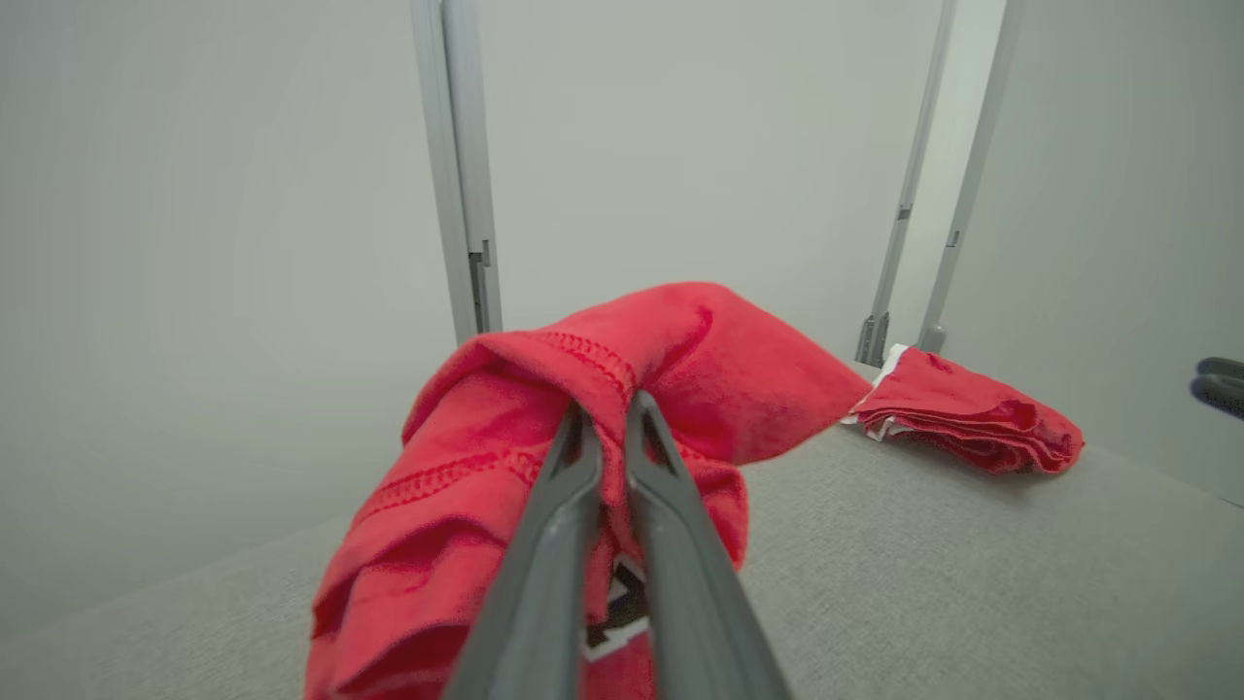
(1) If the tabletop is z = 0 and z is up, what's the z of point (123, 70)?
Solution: 27.7 cm
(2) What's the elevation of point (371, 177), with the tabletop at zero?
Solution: 18.4 cm
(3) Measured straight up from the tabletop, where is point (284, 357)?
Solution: 0.0 cm
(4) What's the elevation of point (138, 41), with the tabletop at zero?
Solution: 30.0 cm
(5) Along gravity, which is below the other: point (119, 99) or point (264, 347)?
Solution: point (264, 347)
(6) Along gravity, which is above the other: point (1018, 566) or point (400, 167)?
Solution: point (400, 167)
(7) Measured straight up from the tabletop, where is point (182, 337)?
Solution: 4.0 cm
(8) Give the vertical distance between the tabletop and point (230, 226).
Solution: 14.3 cm
